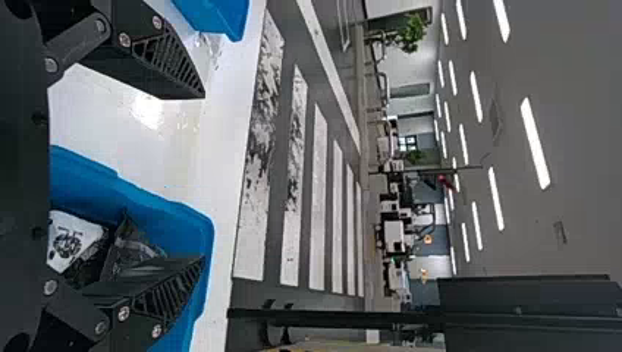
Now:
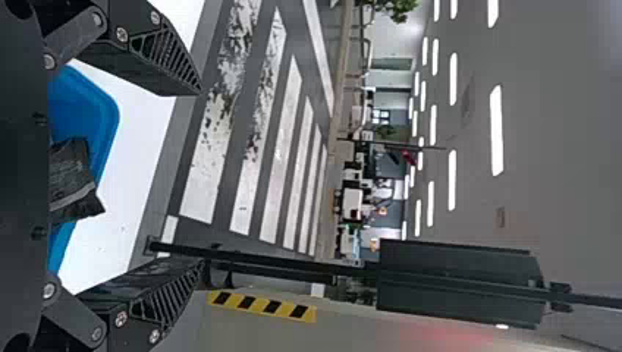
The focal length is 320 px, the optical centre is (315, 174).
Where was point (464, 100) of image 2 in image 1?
[492, 116]
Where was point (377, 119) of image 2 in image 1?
[404, 146]
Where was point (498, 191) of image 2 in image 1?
[550, 205]
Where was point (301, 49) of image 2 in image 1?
[322, 95]
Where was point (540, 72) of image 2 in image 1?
[569, 78]
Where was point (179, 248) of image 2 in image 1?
[237, 312]
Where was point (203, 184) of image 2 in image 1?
[250, 243]
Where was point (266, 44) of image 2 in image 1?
[290, 99]
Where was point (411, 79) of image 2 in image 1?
[432, 102]
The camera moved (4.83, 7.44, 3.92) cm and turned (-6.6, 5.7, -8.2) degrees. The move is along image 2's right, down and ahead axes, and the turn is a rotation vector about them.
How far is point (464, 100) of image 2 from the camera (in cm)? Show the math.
Same point in image 1: (492, 116)
Lens distortion: small
Without the rotation = (492, 116) rotated by (6.6, -5.7, 8.2) degrees = (465, 104)
Shift in y = 104 − 100 = 4 px, too small to triangulate
Estimated depth ≈ 632.4 cm
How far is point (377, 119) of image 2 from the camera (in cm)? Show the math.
Same point in image 1: (404, 146)
Lens distortion: small
Without the rotation = (404, 146) rotated by (6.6, -5.7, 8.2) degrees = (377, 120)
Shift in y = 120 − 119 = 1 px, too small to triangulate
Estimated depth ≈ 924.2 cm
